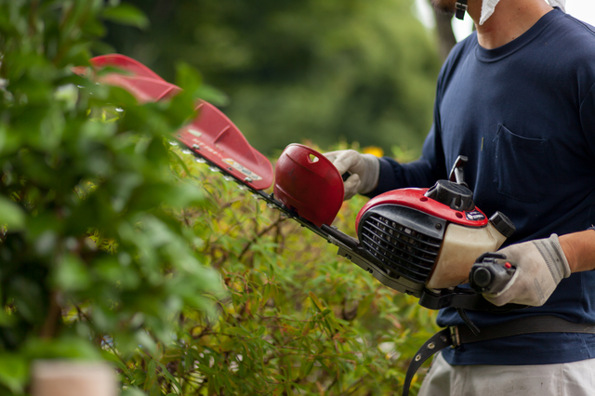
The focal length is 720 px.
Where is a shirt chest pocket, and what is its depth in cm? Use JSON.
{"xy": [521, 165], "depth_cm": 124.8}
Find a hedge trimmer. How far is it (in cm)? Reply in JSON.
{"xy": [316, 200], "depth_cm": 122.9}
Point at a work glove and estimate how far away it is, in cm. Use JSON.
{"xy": [533, 272], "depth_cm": 111.6}
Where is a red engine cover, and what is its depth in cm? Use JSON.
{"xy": [426, 207], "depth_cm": 115.4}
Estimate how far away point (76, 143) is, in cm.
73.7
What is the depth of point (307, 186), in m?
1.227
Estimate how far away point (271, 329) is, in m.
1.424
